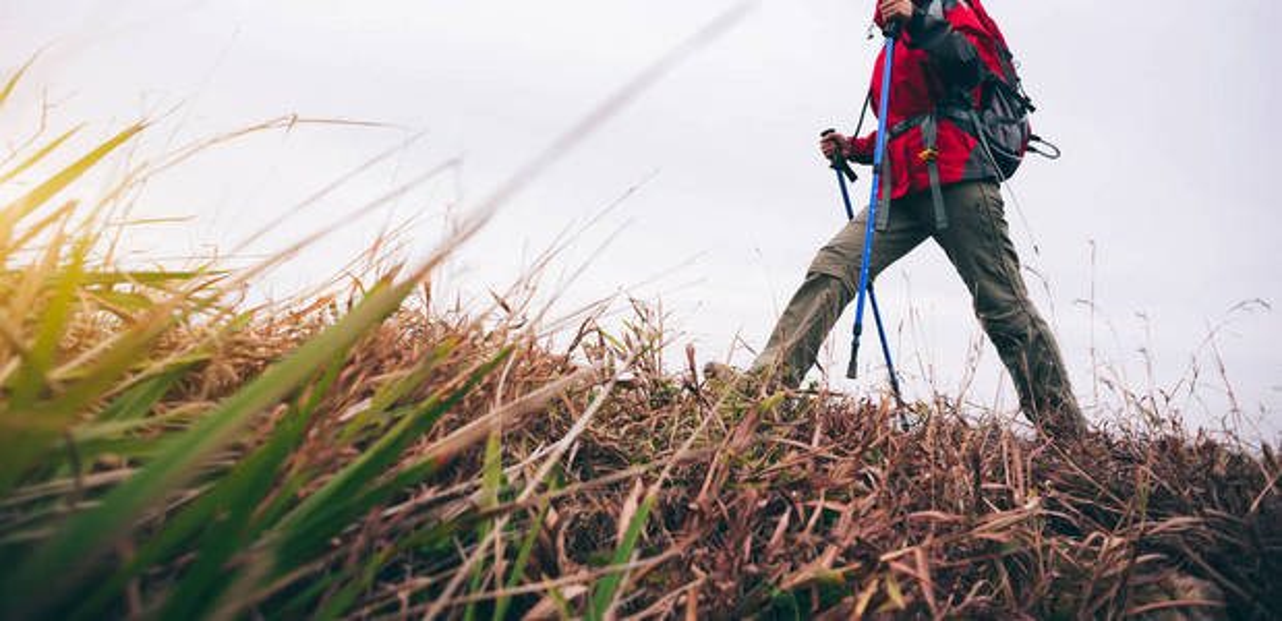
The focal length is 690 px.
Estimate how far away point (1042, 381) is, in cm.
211.8
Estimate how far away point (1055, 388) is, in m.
2.094
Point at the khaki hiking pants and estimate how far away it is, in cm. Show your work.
Pixel: (972, 265)
Edges: (810, 265), (1046, 328)
Size in the image = sqrt((1046 - 810)^2 + (328 - 265)^2) = 244 px
Real size: about 76.0 cm
Distance from the camera = focal length * real size / size in the image = 690 * 76.0 / 244 = 214.9 cm
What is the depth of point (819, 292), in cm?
219.5
